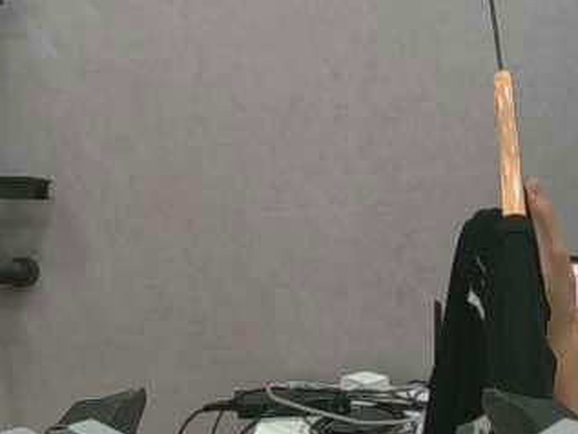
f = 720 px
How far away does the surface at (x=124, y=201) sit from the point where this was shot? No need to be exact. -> 54 inches.
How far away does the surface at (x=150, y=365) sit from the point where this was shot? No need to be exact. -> 54 inches.
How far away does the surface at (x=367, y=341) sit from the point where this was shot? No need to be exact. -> 53 inches.
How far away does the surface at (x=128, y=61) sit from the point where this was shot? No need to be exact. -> 53 inches.
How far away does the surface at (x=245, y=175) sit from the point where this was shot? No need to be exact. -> 53 inches.
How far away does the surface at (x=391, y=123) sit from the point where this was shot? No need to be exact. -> 52 inches.
